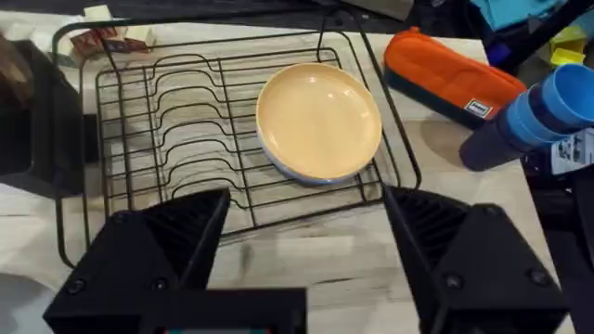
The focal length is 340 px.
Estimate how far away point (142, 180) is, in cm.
45.4
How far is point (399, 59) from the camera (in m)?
0.534
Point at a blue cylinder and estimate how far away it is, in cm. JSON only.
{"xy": [534, 115], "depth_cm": 39.9}
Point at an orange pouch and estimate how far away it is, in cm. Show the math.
Position in the image: (450, 74)
Edge pixels: (434, 111), (463, 54)
Size in pixels = sqrt((463 - 434)^2 + (111 - 54)^2) = 64 px
Real size ≈ 10.3 cm
Depth = focal length * real size / size in pixels = 340 * 10.3 / 64 = 54.7 cm
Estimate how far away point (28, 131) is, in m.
0.379
